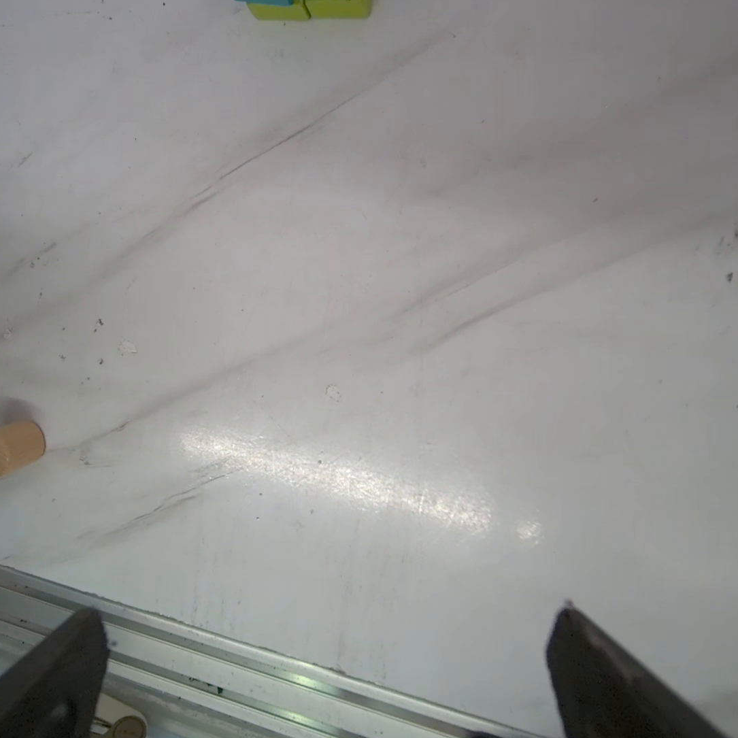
> What is the separation between the fingertips and the tan cylinder @ (11, 445) (centimeters)?
29.3cm.
